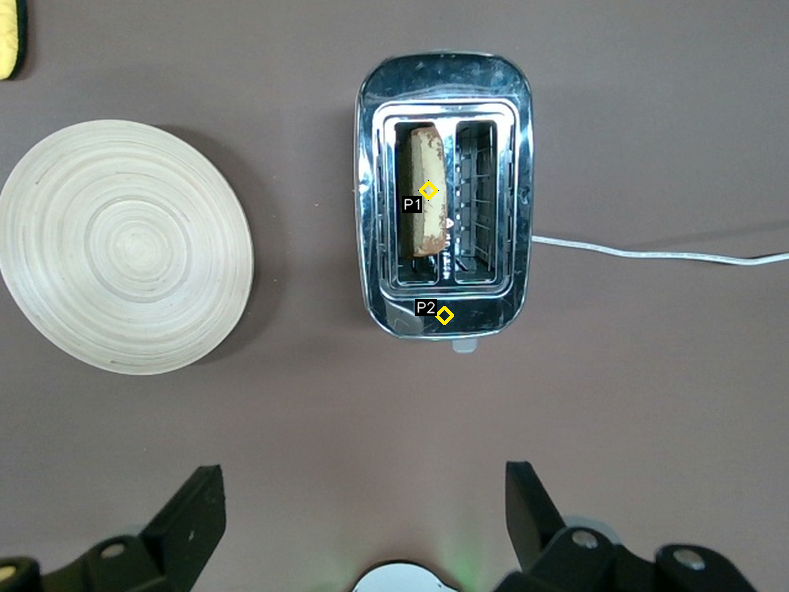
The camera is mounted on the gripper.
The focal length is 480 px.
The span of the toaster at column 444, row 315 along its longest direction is 9.6 inches.
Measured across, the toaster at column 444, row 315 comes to 6.1 inches.
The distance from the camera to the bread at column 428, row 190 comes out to 14.6 inches.
